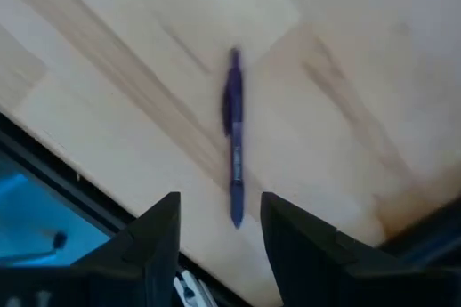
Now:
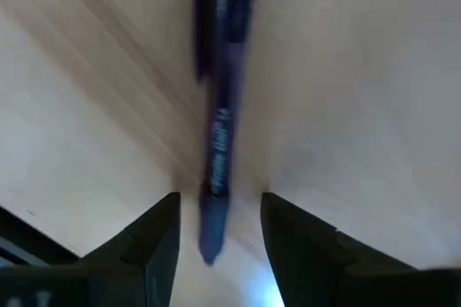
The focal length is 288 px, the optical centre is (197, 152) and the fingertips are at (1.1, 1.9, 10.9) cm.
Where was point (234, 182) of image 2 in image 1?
[245, 178]
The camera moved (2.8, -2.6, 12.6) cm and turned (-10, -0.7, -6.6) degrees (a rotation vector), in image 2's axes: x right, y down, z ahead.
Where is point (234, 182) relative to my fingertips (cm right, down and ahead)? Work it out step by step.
Match in image 1: (245, 178)
Lens distortion: small
With the camera's turn undone = (245, 178) rotated by (10, 0.7, 6.6) degrees = (248, 133)
Disparity in y = 133 - 182 = -49 px
Pixels from centre = 133 - 152 = -19 px
Depth = (focal length × move down - pixels from centre × move ahead) / disparity = (288 × (-2.6) - (-19) × 12.6) / (-49) = (-748.8 - (-239.4)) / (-49) = -509.4 / (-49) = 10.4 cm
Right of the camera = (x - centre x) × depth / focal length = (234 - 197) × 10.4 / 288 = 1.3 cm
Down from the camera = (y - centre y) × depth / focal length = (182 - 152) × 10.4 / 288 = 1.1 cm
Offset = (right, down, depth) - fingertips = (1.3, 1.1, 10.4) - (1.1, 1.9, 10.9) = (0.2, -0.8, -0.5) cm
Between the fingers? yes
